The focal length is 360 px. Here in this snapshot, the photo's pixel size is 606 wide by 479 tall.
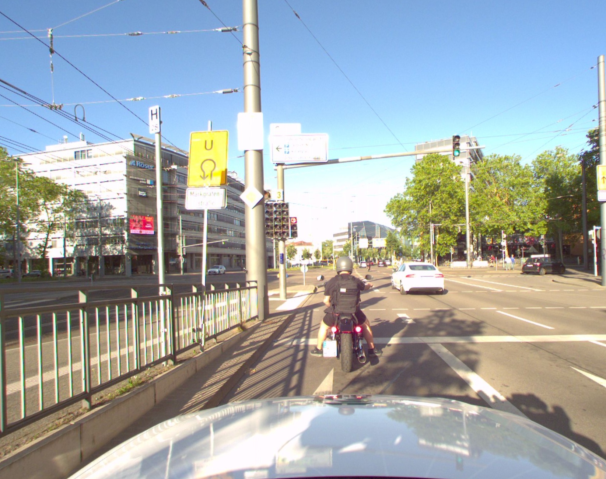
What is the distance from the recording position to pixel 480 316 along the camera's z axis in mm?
9006

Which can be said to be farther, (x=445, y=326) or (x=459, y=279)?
(x=459, y=279)

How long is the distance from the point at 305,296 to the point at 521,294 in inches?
361

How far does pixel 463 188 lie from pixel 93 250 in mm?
67494

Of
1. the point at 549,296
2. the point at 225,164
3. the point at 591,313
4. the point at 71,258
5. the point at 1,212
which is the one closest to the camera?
the point at 225,164

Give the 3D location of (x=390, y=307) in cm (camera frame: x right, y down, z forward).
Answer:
(281, 214, 1097)

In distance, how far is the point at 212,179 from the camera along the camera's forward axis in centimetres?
576

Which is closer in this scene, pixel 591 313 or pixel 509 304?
pixel 591 313

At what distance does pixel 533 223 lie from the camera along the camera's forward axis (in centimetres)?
5528

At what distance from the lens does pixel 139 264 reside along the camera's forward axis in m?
75.7

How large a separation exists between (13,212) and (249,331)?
63570 mm

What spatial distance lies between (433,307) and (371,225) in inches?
1275

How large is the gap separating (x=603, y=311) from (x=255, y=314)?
9.66m

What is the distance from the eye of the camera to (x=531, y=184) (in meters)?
63.8

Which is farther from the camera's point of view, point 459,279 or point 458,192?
point 458,192

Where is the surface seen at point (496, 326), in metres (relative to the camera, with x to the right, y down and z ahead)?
(4.38, 1.94, 7.56)

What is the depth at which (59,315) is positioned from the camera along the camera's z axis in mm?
2734

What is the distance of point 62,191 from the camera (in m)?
58.2

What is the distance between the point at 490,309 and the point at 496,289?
755 centimetres

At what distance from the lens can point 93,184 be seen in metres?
71.5

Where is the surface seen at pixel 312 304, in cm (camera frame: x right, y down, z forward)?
(39, 224, 1228)

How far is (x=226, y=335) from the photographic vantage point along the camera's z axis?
6328 mm

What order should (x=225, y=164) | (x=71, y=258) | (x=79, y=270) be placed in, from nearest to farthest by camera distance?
(x=225, y=164) < (x=79, y=270) < (x=71, y=258)
